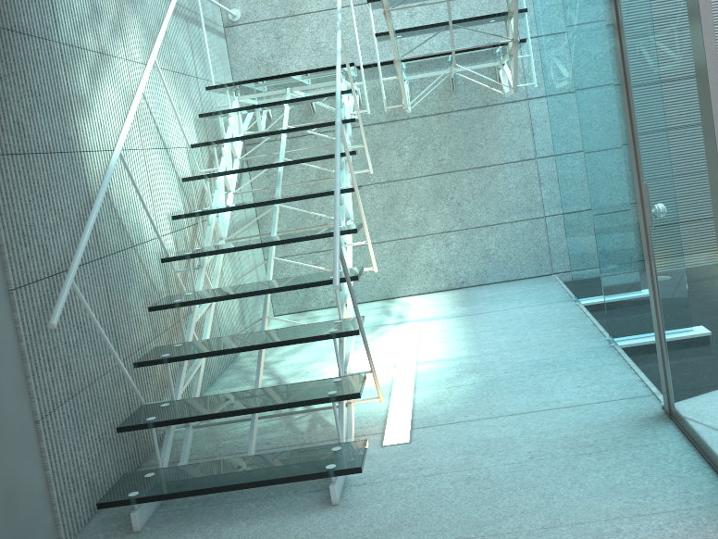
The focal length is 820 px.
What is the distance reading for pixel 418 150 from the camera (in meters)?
5.55

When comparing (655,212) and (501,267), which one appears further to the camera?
(501,267)

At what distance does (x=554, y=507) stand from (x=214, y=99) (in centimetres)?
356

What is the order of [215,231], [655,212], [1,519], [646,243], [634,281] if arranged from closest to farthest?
1. [1,519]
2. [655,212]
3. [646,243]
4. [634,281]
5. [215,231]

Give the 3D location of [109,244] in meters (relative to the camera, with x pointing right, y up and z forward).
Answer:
(-0.97, 0.10, 3.24)

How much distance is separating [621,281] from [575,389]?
1.55 ft

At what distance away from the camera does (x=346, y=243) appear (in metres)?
3.59

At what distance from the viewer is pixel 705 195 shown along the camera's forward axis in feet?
6.59

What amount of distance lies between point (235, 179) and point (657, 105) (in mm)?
2597

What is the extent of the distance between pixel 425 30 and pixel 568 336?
1806 mm

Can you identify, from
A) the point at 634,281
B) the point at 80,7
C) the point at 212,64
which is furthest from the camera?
the point at 212,64

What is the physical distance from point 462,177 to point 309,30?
4.72 ft

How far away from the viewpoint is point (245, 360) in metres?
4.66

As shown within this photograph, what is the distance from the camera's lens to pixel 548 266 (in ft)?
18.3

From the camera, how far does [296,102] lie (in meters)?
4.26

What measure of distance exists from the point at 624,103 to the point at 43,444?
2131mm

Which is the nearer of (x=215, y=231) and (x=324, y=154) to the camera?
(x=215, y=231)

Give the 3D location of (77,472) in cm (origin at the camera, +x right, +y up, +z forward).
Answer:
(-91, -65, 275)

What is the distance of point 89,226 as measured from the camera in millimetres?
2844

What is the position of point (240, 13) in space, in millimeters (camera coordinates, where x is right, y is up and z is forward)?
(-806, 1733, 5506)

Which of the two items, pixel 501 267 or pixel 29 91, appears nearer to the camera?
pixel 29 91

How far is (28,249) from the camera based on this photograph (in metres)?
2.62

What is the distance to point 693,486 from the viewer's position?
7.40ft
